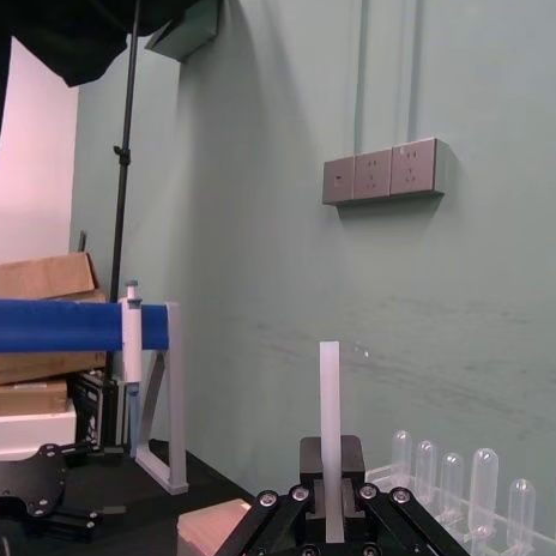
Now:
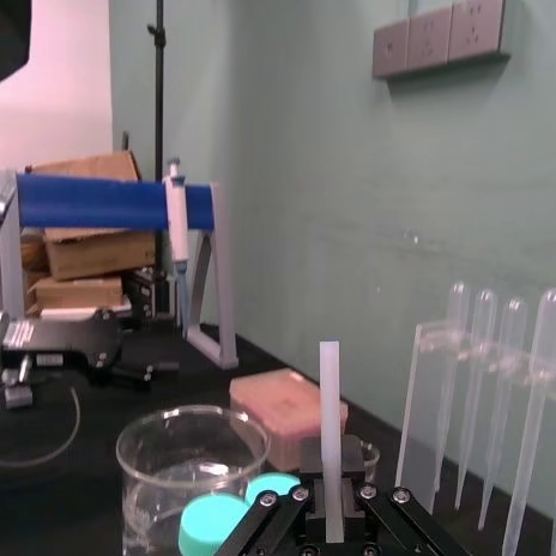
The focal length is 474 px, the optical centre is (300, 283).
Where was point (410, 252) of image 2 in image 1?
[361, 366]
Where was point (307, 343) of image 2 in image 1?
[259, 460]
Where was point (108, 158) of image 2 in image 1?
[63, 259]
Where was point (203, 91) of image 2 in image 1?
[163, 201]
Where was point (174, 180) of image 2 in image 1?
[130, 302]
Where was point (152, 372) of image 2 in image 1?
[96, 517]
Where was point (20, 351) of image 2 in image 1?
out of view
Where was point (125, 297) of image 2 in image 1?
[69, 402]
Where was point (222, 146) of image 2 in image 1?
[179, 254]
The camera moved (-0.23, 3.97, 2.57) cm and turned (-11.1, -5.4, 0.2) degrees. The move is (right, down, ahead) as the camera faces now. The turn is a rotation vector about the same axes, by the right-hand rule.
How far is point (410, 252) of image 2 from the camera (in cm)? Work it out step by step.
In image 1: (361, 366)
Lens distortion: small
Corrected for the turn = (361, 366) rotated by (11.1, 5.4, -0.2) degrees = (406, 274)
Parallax in y = 274 - 252 = 22 px
Pixels from centre = 274 - 283 = -9 px
Depth = (focal length * move down - pixels from centre * move ahead) / parallax = (474 * 3.97 - (-9) * 2.57) / 22 = (1881.78 - (-23.13)) / 22 = 1904.91 / 22 = 86.6 cm
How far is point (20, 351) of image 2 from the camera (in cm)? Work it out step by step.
In image 1: out of view, so can't triangulate
Depth by eye ≈ 40.0 cm
